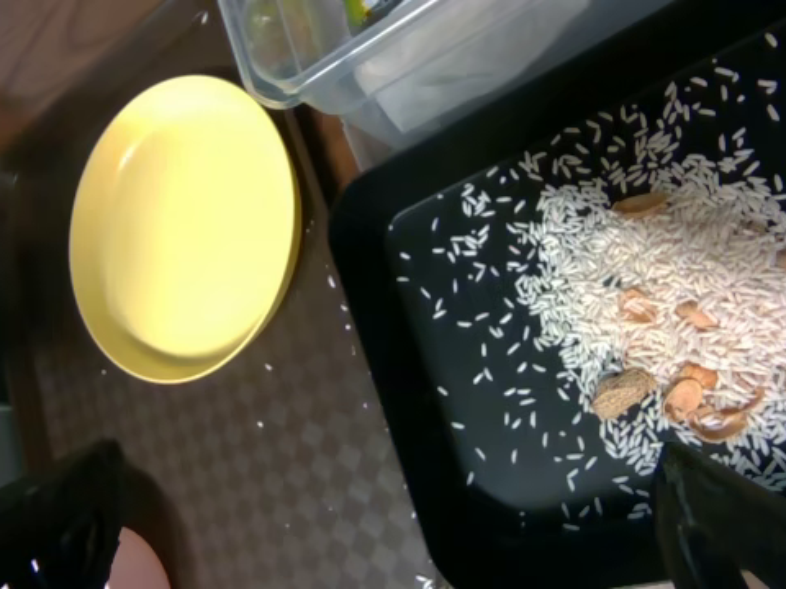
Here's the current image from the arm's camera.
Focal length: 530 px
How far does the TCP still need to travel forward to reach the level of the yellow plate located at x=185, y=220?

About 24.8 cm.

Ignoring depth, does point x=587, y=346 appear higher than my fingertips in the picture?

Yes.

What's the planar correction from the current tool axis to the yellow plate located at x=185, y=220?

12.5 cm left / 2.5 cm down.

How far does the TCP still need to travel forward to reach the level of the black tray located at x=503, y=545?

About 9.8 cm.

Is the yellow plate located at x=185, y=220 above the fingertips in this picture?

Yes.

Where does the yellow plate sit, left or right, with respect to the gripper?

Left.

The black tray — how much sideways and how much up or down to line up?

5.3 cm right / 13.1 cm down.

